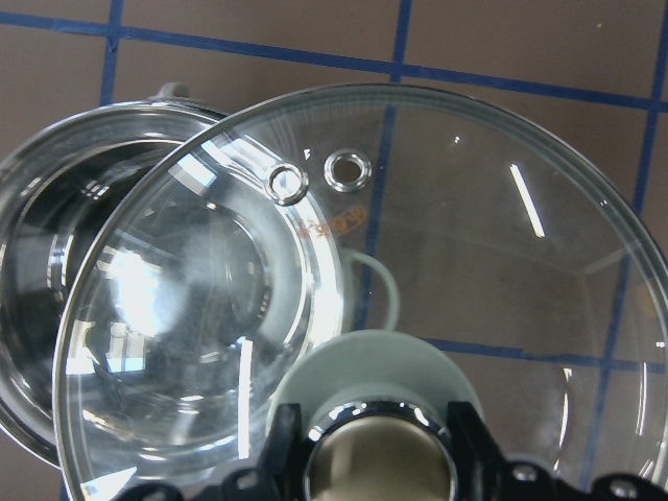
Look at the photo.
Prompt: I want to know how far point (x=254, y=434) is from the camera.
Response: approx. 26.3 cm

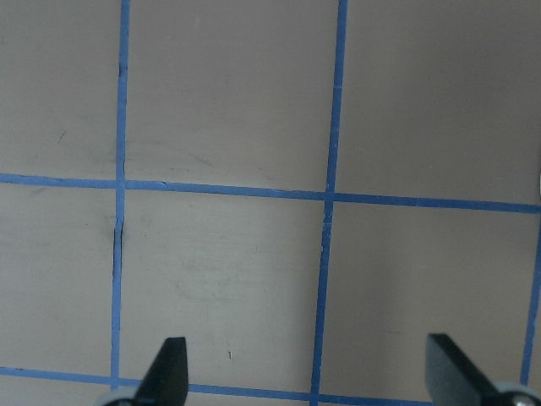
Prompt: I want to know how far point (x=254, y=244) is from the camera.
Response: approx. 44.9 cm

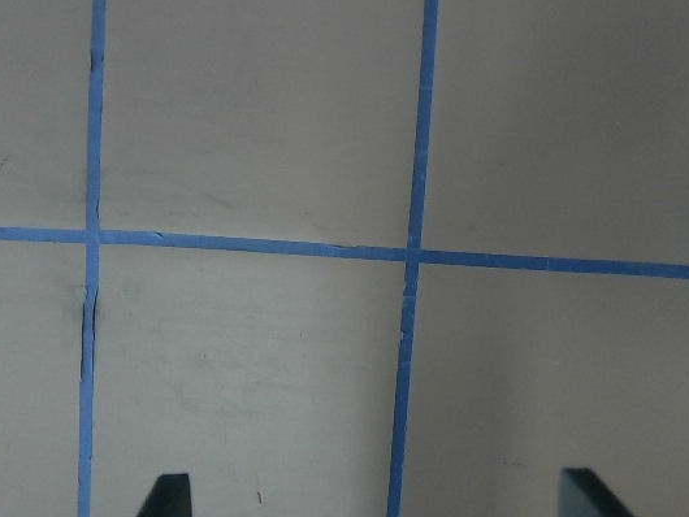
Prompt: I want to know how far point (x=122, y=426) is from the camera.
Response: approx. 45.6 cm

